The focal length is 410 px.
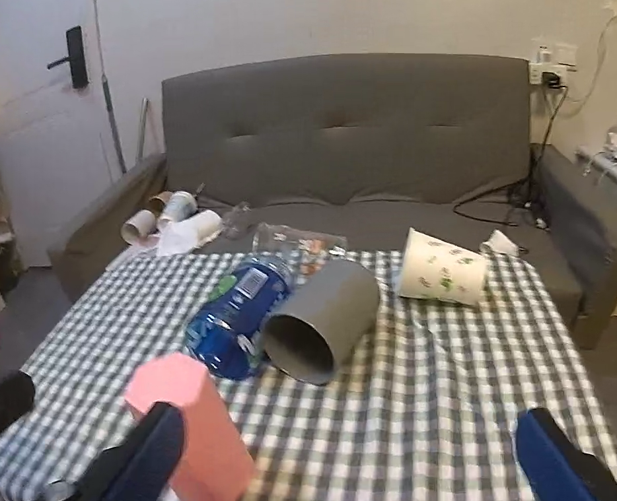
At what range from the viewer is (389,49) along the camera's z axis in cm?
114.0

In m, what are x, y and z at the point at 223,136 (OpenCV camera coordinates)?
(-0.272, -0.362, 1.245)

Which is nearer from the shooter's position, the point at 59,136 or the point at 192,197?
the point at 192,197

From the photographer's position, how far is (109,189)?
116.3 centimetres

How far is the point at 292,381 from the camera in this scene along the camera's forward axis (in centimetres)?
33.5

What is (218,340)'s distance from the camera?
1.028 ft

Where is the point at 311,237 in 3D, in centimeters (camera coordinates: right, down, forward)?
(0.3, -1.3, 43.8)

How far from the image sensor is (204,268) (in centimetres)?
53.0

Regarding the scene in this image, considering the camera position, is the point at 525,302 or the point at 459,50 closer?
the point at 525,302

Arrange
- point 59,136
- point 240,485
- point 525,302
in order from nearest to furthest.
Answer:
1. point 240,485
2. point 525,302
3. point 59,136

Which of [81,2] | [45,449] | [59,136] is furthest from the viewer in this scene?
[59,136]

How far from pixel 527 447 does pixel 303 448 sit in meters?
0.21

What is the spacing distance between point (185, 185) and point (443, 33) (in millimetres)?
953

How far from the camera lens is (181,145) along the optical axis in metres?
1.28

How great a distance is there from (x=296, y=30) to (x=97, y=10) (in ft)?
2.63

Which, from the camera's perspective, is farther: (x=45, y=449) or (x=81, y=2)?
(x=81, y=2)

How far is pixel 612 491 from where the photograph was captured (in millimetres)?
55

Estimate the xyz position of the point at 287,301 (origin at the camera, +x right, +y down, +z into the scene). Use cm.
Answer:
(-1.8, 4.1, 32.9)

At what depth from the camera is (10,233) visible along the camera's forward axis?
1.77m

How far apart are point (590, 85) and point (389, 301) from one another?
1208mm

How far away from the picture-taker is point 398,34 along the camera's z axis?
3.647 feet

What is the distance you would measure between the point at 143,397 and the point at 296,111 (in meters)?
1.09
